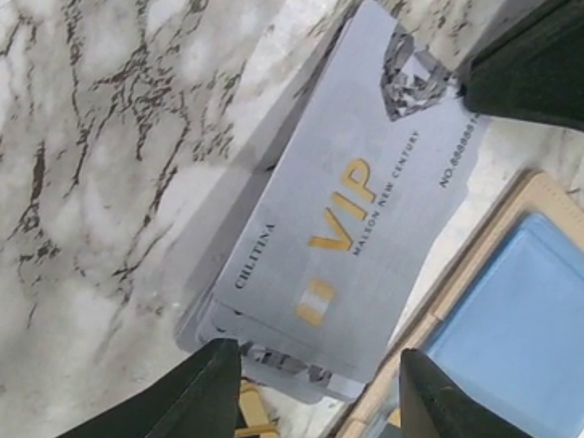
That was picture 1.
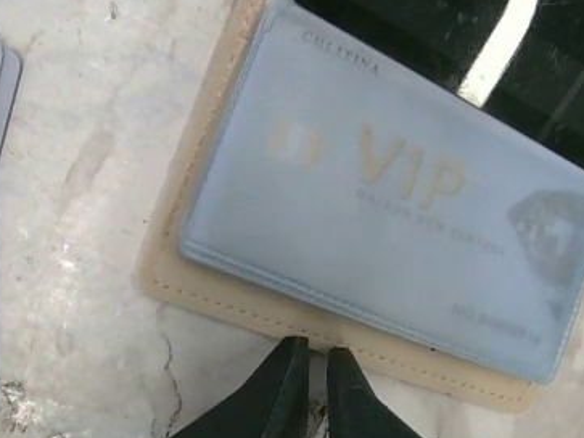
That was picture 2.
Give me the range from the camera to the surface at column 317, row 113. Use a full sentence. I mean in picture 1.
The camera's distance to the surface at column 317, row 113 comes out to 164 millimetres.
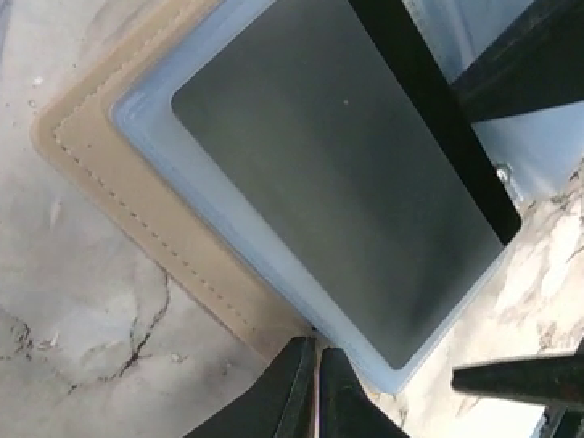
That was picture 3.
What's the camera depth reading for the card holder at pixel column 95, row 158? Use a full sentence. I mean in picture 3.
Looking through the camera, the card holder at pixel column 95, row 158 is about 123 millimetres away.
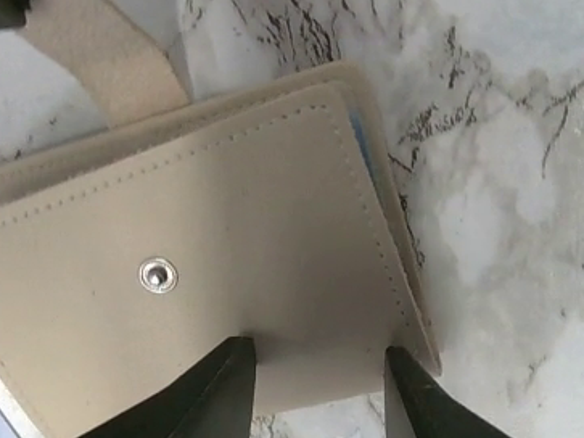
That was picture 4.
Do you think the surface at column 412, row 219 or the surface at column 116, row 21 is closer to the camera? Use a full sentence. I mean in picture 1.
Of the surface at column 412, row 219 and the surface at column 116, row 21, the shallower in depth is the surface at column 116, row 21.
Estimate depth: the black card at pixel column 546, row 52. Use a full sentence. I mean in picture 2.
The black card at pixel column 546, row 52 is at a depth of 138 millimetres.
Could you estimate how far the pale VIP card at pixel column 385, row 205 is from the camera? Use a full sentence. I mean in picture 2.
From the lens, the pale VIP card at pixel column 385, row 205 is about 139 millimetres away.
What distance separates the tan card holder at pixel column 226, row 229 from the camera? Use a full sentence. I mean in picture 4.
Judging by eye, the tan card holder at pixel column 226, row 229 is 140 millimetres from the camera.
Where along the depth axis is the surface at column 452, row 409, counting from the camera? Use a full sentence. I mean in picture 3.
Relative to the camera, the surface at column 452, row 409 sits at a depth of 188 millimetres.
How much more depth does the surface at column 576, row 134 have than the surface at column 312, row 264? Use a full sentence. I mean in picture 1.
The surface at column 576, row 134 sits deeper in the scene than the surface at column 312, row 264, by 29 millimetres.
